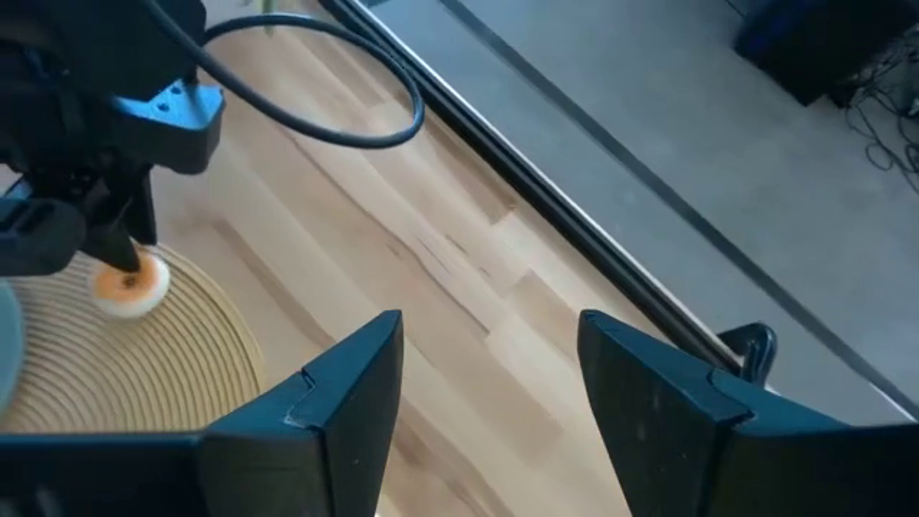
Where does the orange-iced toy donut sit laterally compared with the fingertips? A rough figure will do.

left: 24 centimeters

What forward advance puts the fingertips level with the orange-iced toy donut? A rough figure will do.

20 centimeters

